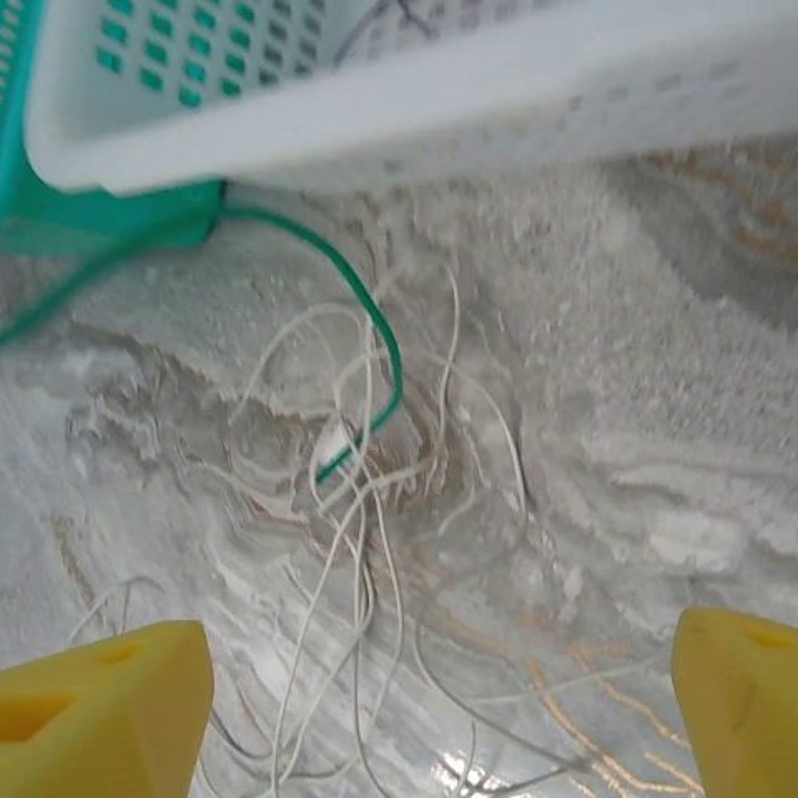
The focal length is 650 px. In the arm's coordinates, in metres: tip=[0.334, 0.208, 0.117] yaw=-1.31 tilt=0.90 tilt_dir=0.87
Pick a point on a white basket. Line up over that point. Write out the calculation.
White basket: pixel (155, 92)
Spot straight below the gripper: (662, 607)
Error right in the picture ≈ -0.135 m
Error up in the picture ≈ 0.177 m
Picture right, in the arm's axes = (cos(yaw), sin(yaw)) = (cos(-1.31), sin(-1.31)) = (0.258, -0.966)
Picture up, in the arm's axes = (-sin(yaw), cos(yaw)) = (0.966, 0.258)
Move = error right × picture right + error up × picture up = -0.135 × (0.258, -0.966) + 0.177 × (0.966, 0.258) = (0.136, 0.176) m
Target = tip + move = (0.334, 0.208) + (0.136, 0.176) = (0.470, 0.384) m
Length of the move = √(0.136² + 0.176²) = 0.222 m
Lined up already (within 0.02 m)? 0.222 ≥ 0.02, so no
